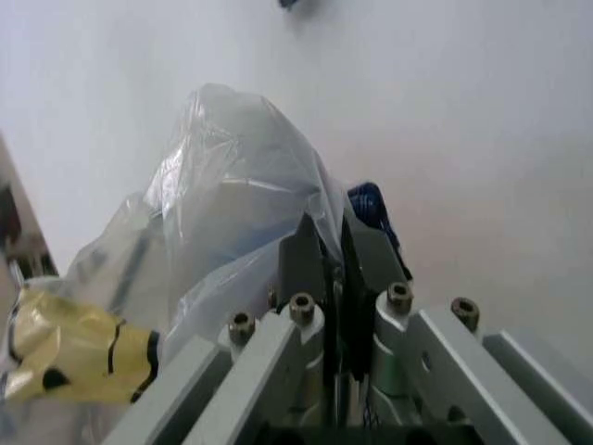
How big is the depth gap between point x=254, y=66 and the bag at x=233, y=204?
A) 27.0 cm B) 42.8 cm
A)
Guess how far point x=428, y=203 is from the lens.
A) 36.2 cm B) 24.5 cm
A)
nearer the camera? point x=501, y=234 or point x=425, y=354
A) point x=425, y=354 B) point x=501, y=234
A)
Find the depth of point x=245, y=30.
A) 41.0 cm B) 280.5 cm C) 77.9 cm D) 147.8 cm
A)
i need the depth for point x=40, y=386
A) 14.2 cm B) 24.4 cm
A)
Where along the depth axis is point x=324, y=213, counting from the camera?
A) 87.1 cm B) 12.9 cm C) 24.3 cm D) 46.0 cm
B)
